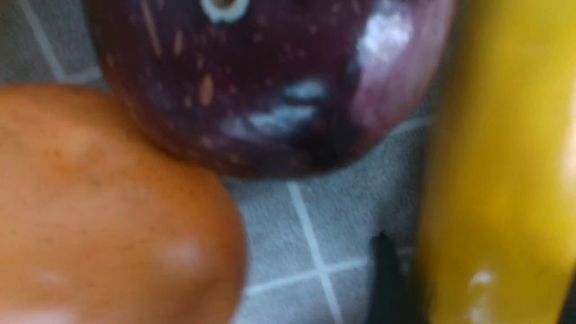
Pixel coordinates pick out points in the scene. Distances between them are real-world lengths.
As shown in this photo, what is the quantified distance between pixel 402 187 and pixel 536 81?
0.05 m

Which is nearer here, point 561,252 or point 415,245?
point 561,252

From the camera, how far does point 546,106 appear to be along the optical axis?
8.3 centimetres

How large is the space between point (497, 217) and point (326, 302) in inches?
2.56

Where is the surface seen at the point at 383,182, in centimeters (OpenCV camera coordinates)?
(2.5, 0.4, 11.9)

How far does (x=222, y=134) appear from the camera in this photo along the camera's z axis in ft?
0.22

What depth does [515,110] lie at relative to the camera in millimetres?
86

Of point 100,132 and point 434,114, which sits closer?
point 100,132

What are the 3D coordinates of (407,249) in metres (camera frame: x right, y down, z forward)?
(0.034, 0.025, 0.126)

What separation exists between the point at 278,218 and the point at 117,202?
0.06 meters

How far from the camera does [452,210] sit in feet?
0.32

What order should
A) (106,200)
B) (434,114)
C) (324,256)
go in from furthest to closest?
1. (324,256)
2. (434,114)
3. (106,200)

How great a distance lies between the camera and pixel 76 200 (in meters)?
0.07

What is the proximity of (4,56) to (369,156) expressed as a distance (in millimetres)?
104

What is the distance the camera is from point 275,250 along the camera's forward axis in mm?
129

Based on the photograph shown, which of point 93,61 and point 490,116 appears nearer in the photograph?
point 490,116

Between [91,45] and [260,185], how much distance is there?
59mm

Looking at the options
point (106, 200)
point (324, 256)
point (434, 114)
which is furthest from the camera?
point (324, 256)

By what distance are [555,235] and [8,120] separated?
0.11 metres

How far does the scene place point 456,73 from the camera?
9.5 cm

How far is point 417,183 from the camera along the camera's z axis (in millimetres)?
118

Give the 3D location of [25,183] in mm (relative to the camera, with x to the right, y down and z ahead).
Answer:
(-46, 2, 69)

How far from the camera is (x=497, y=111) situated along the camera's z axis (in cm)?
8.8
